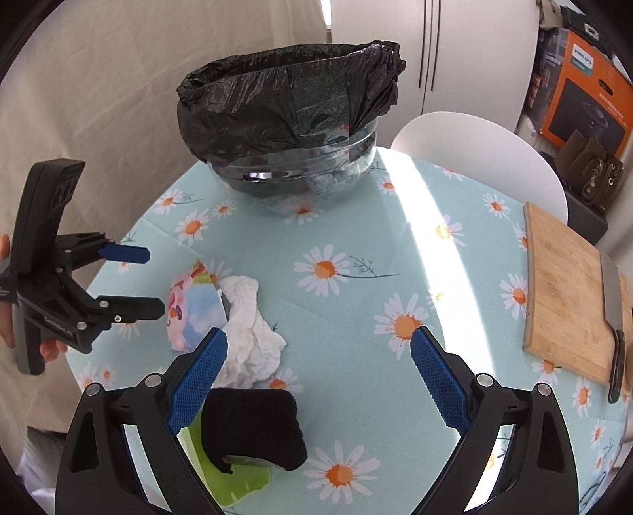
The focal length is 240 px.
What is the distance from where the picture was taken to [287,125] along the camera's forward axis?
0.18 meters

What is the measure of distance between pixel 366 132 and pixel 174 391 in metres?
0.27

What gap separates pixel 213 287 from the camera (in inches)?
8.44

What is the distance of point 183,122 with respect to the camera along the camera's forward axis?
18.9 cm

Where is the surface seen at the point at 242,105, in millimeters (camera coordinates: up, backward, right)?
(123, -155, -57)

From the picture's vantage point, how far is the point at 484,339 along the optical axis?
0.20 metres

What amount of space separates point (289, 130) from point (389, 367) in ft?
0.74

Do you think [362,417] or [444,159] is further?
[444,159]

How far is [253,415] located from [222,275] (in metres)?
0.17

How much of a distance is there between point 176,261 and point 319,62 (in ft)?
0.92

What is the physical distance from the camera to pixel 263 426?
138 mm

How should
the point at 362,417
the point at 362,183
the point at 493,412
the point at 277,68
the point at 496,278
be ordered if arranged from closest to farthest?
the point at 493,412, the point at 277,68, the point at 362,417, the point at 496,278, the point at 362,183

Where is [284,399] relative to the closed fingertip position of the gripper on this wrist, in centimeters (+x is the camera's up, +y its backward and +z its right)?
(-5.9, -2.2, -2.3)

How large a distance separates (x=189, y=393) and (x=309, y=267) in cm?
20.2

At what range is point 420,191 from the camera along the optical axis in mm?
316

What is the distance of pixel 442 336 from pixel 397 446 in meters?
0.11

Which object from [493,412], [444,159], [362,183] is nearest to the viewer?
[493,412]

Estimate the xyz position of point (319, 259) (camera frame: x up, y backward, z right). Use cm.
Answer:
(0.4, -26.8, 0.5)

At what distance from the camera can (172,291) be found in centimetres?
23.3

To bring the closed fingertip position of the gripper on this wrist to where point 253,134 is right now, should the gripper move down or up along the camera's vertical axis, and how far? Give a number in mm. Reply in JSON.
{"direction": "up", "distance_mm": 142}

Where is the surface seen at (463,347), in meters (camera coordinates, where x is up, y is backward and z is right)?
(-0.084, -0.200, 0.147)

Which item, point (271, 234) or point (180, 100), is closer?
point (180, 100)

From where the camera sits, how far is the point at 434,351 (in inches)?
3.38

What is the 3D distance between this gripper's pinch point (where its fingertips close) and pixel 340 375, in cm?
9.8

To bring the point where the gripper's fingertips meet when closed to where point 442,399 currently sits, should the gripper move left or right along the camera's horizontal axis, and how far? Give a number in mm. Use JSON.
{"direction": "right", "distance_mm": 46}

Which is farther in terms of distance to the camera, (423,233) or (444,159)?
(444,159)

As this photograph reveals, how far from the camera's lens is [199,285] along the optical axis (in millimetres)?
210
